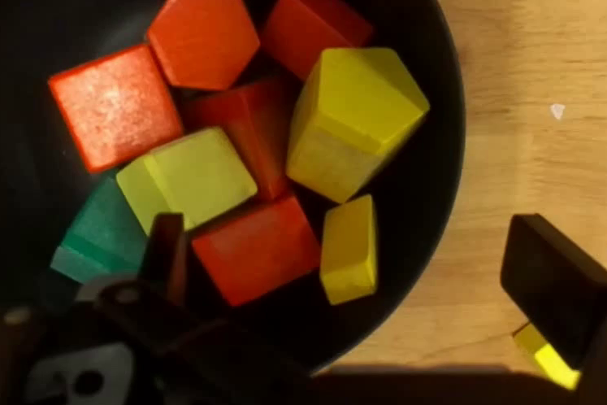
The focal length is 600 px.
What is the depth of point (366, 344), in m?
0.272
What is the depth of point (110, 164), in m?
0.212
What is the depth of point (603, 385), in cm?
8.3
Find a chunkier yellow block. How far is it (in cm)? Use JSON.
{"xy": [358, 112], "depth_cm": 18.5}
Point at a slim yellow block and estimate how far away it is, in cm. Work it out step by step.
Position in the image: (349, 249)
Edges: (348, 202), (348, 301)
Size in pixels = 301 - 202 = 99 px
Real size ~ 3.4 cm
Distance = focal length * real size / size in pixels = 600 * 3.4 / 99 = 20.6 cm
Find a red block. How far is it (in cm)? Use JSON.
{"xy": [256, 246], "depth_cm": 21.3}
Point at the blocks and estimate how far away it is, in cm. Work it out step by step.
Position in the image: (189, 178)
Edges: (132, 210), (238, 155)
Size in pixels = sqrt((238 - 132)**2 + (210 - 155)**2) = 119 px
Real size ~ 4.1 cm
Distance = focal length * real size / size in pixels = 600 * 4.1 / 119 = 20.7 cm
